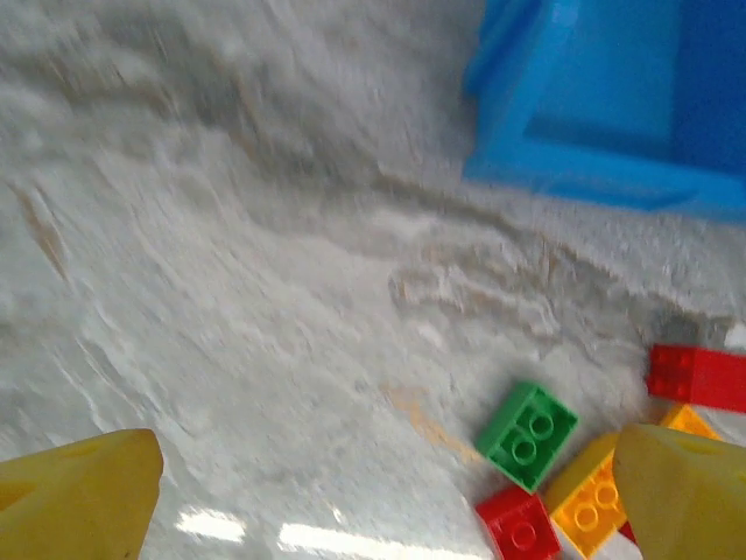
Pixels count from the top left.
### Looking from the camera, where would a wedge on the green brick at [527, 432] stop it from drifting sideways into the red lego at [688, 373], left or right?
right

### If a robot sorting these two by position mixed up its rule and ordered them right-to-left instead of left-to-right, which comes first, the red lego at [688, 373] or the green brick at [527, 432]?
the red lego

